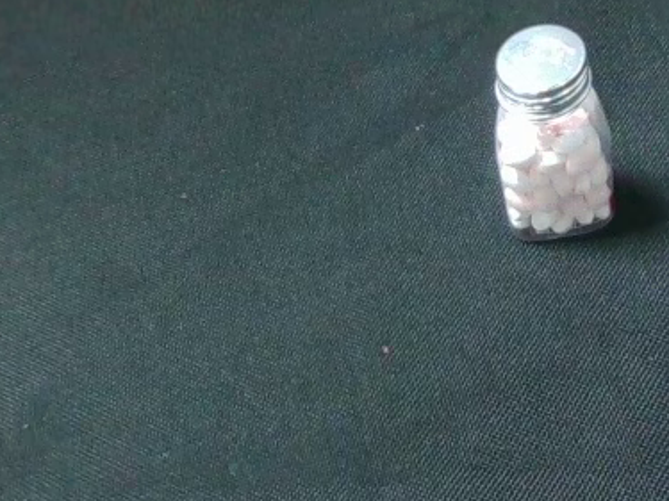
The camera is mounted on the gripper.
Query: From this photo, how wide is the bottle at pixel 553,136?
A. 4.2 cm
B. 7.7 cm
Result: A.
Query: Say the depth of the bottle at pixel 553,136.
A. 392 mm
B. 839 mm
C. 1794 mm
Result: A.
